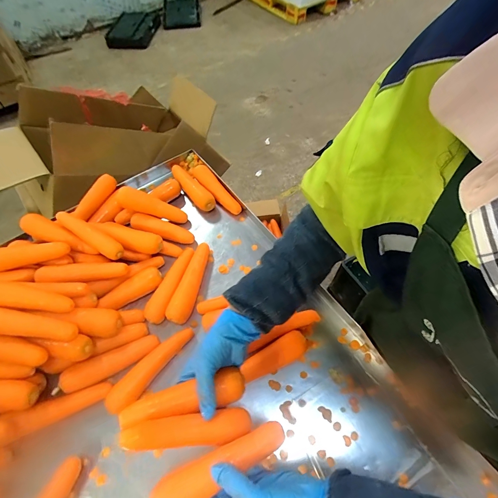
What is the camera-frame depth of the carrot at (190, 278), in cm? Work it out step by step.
Edges: (208, 246), (171, 322)
True span parallel to the image plane ≈ 16.9 cm
Apparent span = sqrt((208 - 171)^2 + (322 - 246)^2) = 85 px
Focal length ≈ 280 px
Distance from the camera = focal length * true span / apparent span = 280 * 16.9 / 85 = 55.7 cm
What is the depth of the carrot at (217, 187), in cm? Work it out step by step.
Edges: (195, 166), (240, 213)
True span parallel to the image plane ≈ 16.0 cm
Apparent span = sqrt((240 - 195)^2 + (213 - 166)^2) = 65 px
Distance from the camera = focal length * true span / apparent span = 280 * 16.0 / 65 = 68.9 cm
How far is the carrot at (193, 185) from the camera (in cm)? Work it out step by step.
Edges: (171, 168), (213, 209)
True span parallel to the image plane ≈ 14.6 cm
Apparent span = sqrt((213 - 171)^2 + (209 - 168)^2) = 59 px
Distance from the camera = focal length * true span / apparent span = 280 * 14.6 / 59 = 69.3 cm
